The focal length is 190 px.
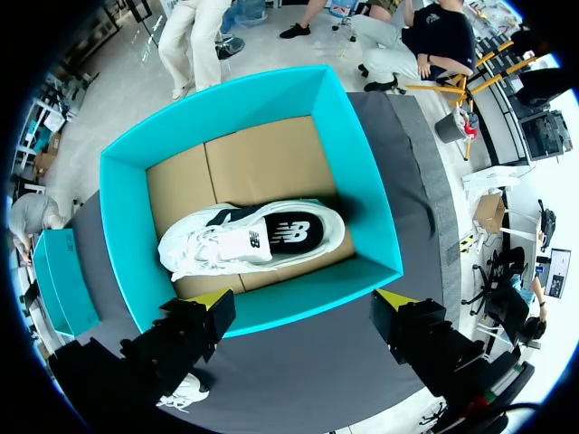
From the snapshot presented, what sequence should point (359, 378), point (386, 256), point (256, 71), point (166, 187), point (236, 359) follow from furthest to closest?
1. point (256, 71)
2. point (359, 378)
3. point (236, 359)
4. point (166, 187)
5. point (386, 256)

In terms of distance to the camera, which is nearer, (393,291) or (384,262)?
(384,262)

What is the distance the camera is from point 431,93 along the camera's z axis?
4.125ft

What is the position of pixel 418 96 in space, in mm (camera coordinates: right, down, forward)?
(1061, -1170, 1230)

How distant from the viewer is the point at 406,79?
1186mm

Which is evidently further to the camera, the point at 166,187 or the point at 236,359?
the point at 236,359

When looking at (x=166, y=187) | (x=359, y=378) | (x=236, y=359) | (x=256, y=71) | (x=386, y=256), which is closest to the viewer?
(x=386, y=256)

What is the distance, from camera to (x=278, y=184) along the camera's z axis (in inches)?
12.48

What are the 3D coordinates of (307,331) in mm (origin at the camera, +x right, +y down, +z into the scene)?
(7, 216, 333)

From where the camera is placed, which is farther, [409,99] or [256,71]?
[256,71]

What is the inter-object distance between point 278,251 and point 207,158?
8.27 inches

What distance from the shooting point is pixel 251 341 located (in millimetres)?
318

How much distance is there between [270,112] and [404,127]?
31.0cm

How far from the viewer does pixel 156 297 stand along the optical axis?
22.4 cm

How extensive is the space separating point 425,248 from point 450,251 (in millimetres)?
107

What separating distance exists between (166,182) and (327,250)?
0.316 meters

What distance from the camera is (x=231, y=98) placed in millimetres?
204

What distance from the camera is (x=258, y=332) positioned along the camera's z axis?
1.048ft

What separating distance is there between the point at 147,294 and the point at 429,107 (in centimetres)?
212.9

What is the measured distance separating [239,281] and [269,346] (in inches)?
6.14

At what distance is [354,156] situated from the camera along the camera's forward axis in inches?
9.20

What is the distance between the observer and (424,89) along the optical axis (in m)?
1.244

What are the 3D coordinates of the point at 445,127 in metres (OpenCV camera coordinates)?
(1.199, -0.808, 1.121)
